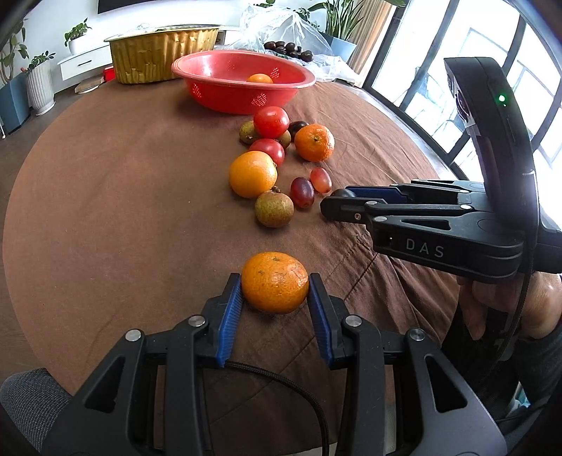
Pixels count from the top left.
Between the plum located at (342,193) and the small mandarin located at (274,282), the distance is 9.5 cm.
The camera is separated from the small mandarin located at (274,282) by 10.5 cm.
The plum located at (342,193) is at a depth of 16.3 cm.
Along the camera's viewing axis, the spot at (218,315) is 8.2 cm out.
